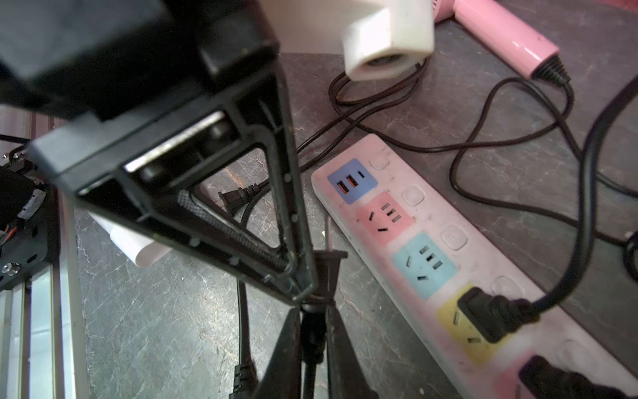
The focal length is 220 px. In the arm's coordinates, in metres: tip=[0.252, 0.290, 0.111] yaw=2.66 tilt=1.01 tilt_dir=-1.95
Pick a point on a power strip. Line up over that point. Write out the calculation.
Power strip: at (428, 256)
Going straight down, the gripper lands at: (316, 323)
Error right in the picture ≈ 0.072 m
Error up in the picture ≈ 0.043 m
Picture right, in the arm's axes = (cos(yaw), sin(yaw)) = (cos(2.66), sin(2.66)) = (-0.886, 0.463)
Picture up, in the arm's axes = (-sin(yaw), cos(yaw)) = (-0.463, -0.886)
Move = error right × picture right + error up × picture up = 0.072 × (-0.886, 0.463) + 0.043 × (-0.463, -0.886) = (-0.084, -0.005) m
Goal = tip + move = (0.252, 0.290) + (-0.084, -0.005) = (0.168, 0.285) m
Length of the move = √((-0.084)² + (-0.005)²) = 0.084 m
Lined up to begin with (within 0.02 m)? 0.084 ≥ 0.02, so no
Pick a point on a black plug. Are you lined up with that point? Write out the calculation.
Black plug: at (497, 315)
Going straight down, the gripper lands at: (316, 323)
Error right in the picture ≈ 0.098 m
Error up in the picture ≈ 0.006 m
Picture right, in the arm's axes = (cos(yaw), sin(yaw)) = (cos(2.66), sin(2.66)) = (-0.886, 0.463)
Picture up, in the arm's axes = (-sin(yaw), cos(yaw)) = (-0.463, -0.886)
Move = error right × picture right + error up × picture up = 0.098 × (-0.886, 0.463) + 0.006 × (-0.463, -0.886) = (-0.090, 0.040) m
Goal = tip + move = (0.252, 0.290) + (-0.090, 0.040) = (0.162, 0.330) m
Length of the move = √((-0.090)² + 0.040²) = 0.098 m
Lined up (within 0.02 m)? 0.098 ≥ 0.02, so no
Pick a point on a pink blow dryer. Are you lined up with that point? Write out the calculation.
Pink blow dryer: at (519, 45)
Going straight down, the gripper lands at: (316, 323)
Error right in the picture ≈ 0.215 m
Error up in the picture ≈ 0.257 m
Picture right, in the arm's axes = (cos(yaw), sin(yaw)) = (cos(2.66), sin(2.66)) = (-0.886, 0.463)
Picture up, in the arm's axes = (-sin(yaw), cos(yaw)) = (-0.463, -0.886)
Move = error right × picture right + error up × picture up = 0.215 × (-0.886, 0.463) + 0.257 × (-0.463, -0.886) = (-0.309, -0.128) m
Goal = tip + move = (0.252, 0.290) + (-0.309, -0.128) = (-0.057, 0.162) m
Length of the move = √((-0.309)² + (-0.128)²) = 0.334 m
Lined up (within 0.02 m)? 0.334 ≥ 0.02, so no
